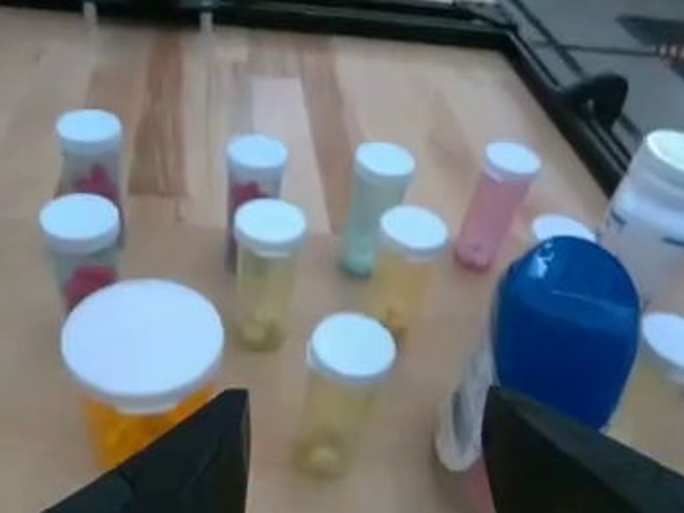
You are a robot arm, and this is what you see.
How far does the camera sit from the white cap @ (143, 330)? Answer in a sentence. The white cap @ (143, 330) sits 187mm from the camera.
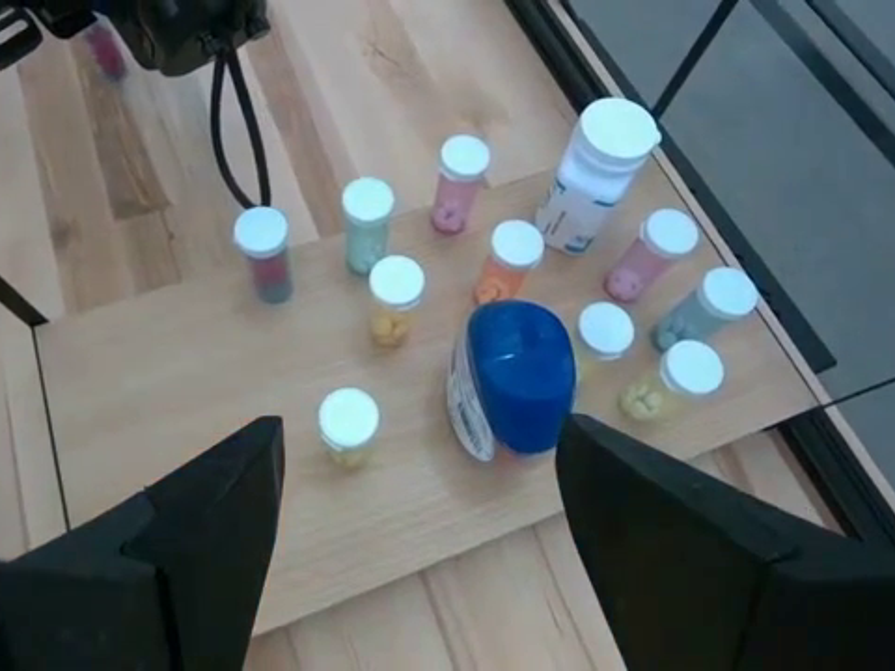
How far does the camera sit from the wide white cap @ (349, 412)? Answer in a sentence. The wide white cap @ (349, 412) sits 267mm from the camera.
